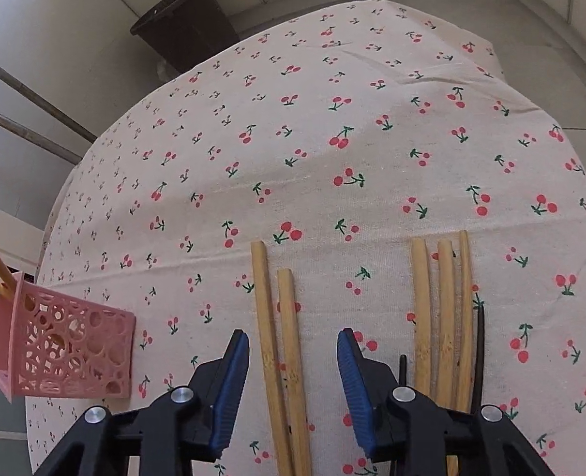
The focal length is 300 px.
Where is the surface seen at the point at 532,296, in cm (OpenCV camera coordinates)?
(11.7, 2.5, 10.9)

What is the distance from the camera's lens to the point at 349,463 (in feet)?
0.369

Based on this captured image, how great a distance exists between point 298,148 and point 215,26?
737 mm

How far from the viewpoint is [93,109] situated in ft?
1.974

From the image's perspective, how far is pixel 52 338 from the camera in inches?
5.22

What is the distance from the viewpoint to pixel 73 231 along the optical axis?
0.297m

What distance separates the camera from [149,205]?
0.230 meters

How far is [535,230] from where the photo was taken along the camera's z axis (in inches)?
4.68

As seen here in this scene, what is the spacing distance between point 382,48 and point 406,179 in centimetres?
13.4

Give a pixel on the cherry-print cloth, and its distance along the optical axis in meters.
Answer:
(323, 140), 0.181 meters

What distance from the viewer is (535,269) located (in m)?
0.113

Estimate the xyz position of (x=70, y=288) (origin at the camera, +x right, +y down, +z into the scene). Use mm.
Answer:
(-250, 50, 263)

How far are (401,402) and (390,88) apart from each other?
188mm

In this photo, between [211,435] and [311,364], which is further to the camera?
[311,364]

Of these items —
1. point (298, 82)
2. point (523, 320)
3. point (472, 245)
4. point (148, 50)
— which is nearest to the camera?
point (523, 320)

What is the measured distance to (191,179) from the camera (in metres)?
0.219

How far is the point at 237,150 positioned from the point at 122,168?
0.536 feet

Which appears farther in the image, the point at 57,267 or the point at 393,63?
the point at 57,267
